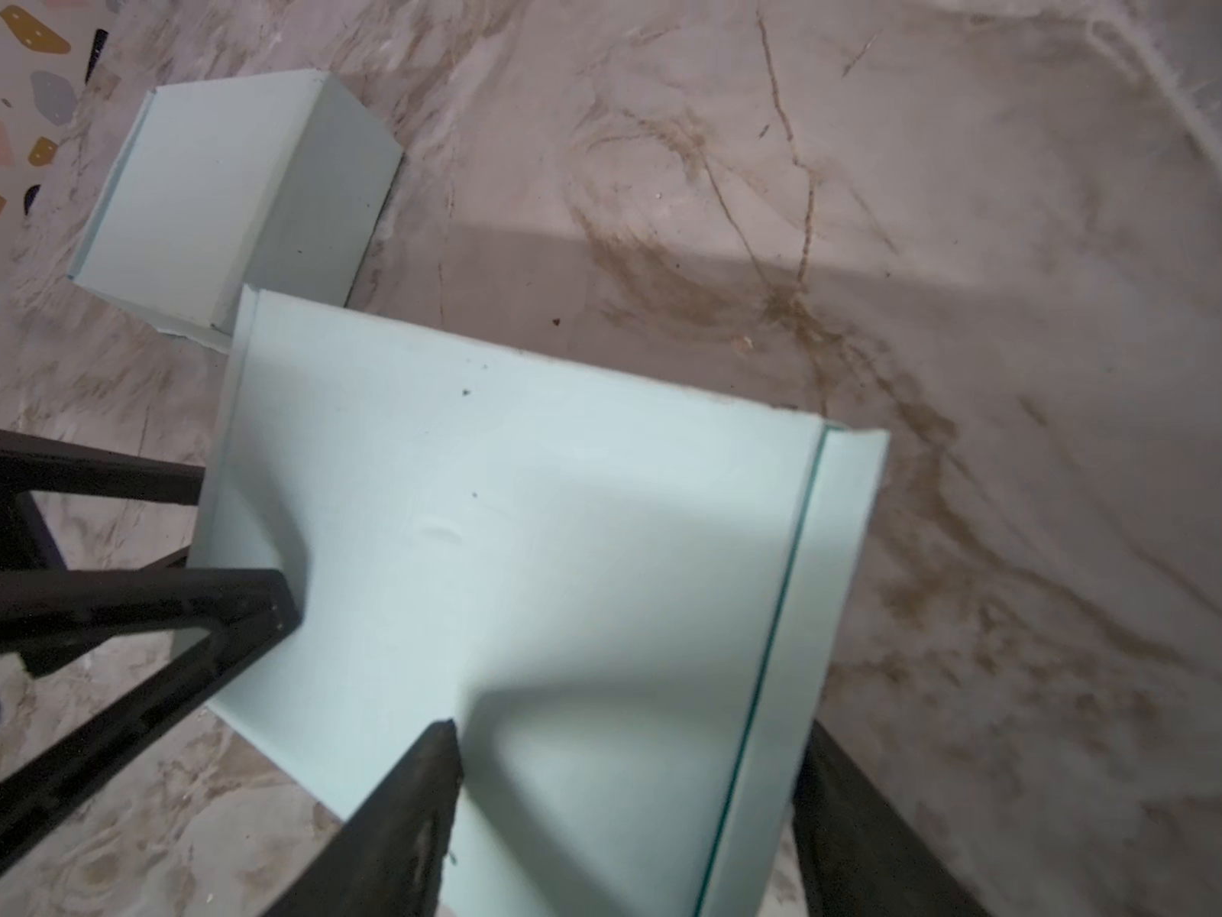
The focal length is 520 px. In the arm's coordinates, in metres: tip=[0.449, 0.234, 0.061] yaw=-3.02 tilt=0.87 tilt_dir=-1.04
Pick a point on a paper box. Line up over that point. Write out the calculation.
Paper box: pixel (535, 509)
Where the gripper would land: (615, 747)
Error right in the image ≈ -0.007 m
Error up in the image ≈ 0.038 m
Image right, in the arm's axes = (cos(yaw), sin(yaw)) = (cos(-3.02), sin(-3.02)) = (-0.993, -0.121)
Image up, in the arm's axes = (-sin(yaw), cos(yaw)) = (0.121, -0.993)
Move = error right * image right + error up * image up = -0.007 * (-0.993, -0.121) + 0.038 * (0.121, -0.993) = (0.012, -0.037) m
Target = tip + move = (0.449, 0.234) + (0.012, -0.037) = (0.461, 0.197) m
Distance to move = sqrt(0.012^2 + (-0.037)^2) = 0.039 m
Lined up before moving (within 0.02 m)? 0.039 >= 0.02, so no
